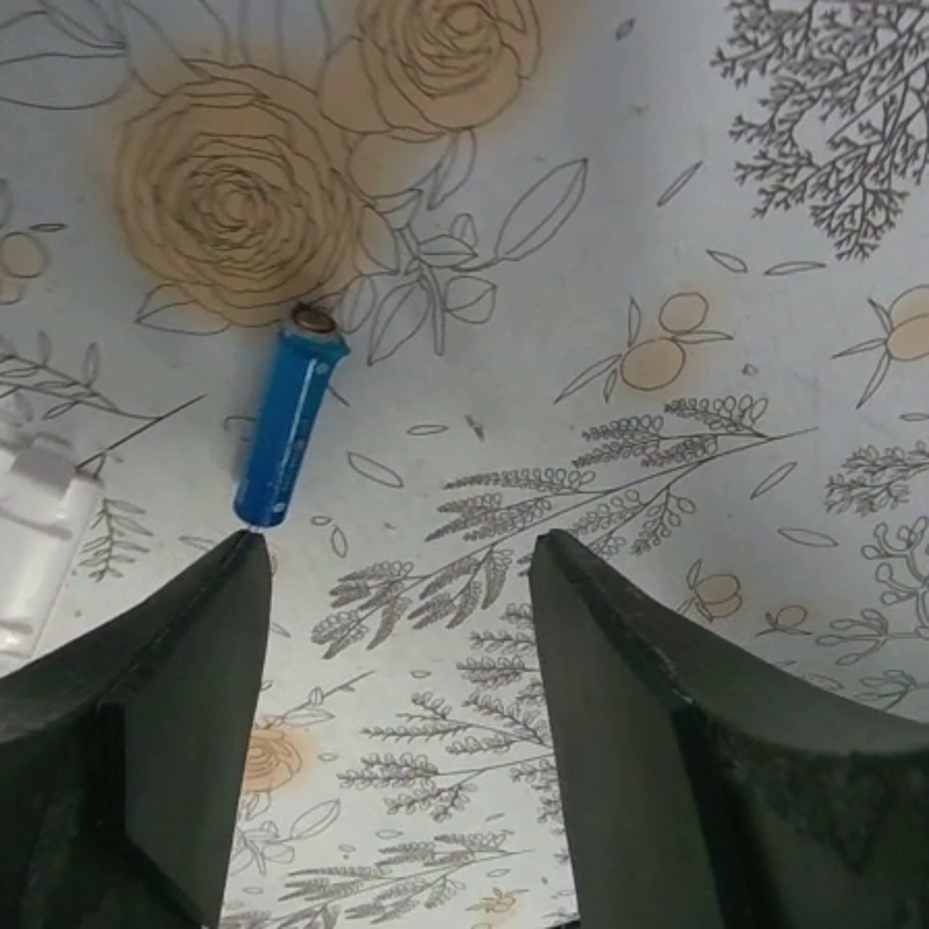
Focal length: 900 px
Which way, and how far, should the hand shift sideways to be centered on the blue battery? Measured left/right from the fingertips, the blue battery sits 1.5 cm left.
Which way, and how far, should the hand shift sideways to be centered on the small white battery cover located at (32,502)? Measured left/right from the fingertips, the small white battery cover sits 7.2 cm left.
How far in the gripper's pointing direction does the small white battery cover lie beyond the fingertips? The gripper's remaining advance to be level with the small white battery cover is 2.1 cm.
